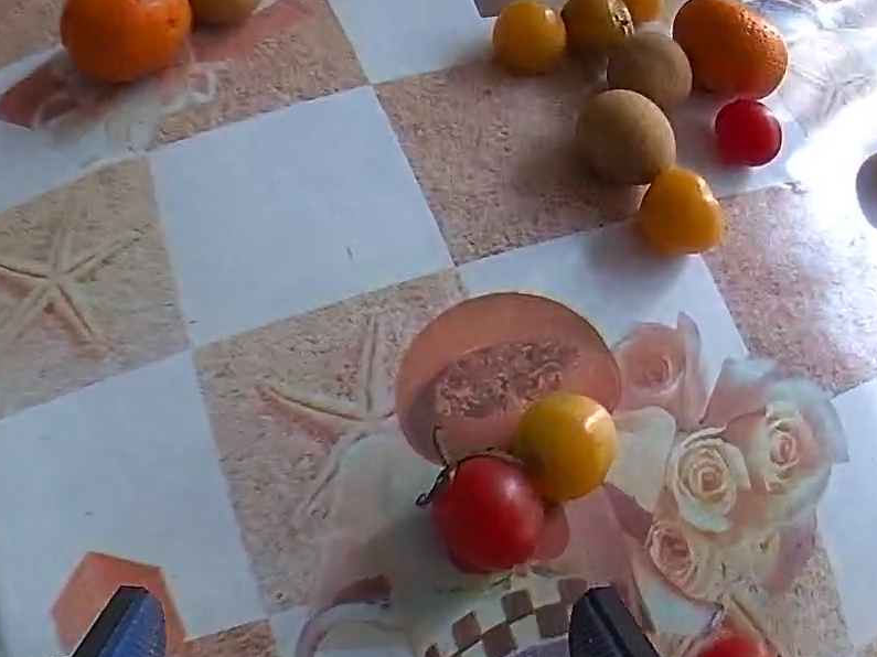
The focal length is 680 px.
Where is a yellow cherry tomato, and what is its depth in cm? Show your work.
Pixel: (565, 442)
Edge pixels: (538, 399), (597, 486)
Size in pixels = √((597 - 538)² + (486 - 399)²) = 105 px
Physical size ≈ 2.2 cm
Distance = focal length × physical size / size in pixels = 680 × 2.2 / 105 = 14.2 cm
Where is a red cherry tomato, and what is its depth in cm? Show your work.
Pixel: (484, 502)
Edge pixels: (464, 459), (514, 567)
Size in pixels = √((514 - 464)² + (567 - 459)²) = 119 px
Physical size ≈ 2.4 cm
Distance = focal length × physical size / size in pixels = 680 × 2.4 / 119 = 13.7 cm
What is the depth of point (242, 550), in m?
0.144
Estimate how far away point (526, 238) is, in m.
0.163
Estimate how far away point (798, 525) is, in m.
0.142
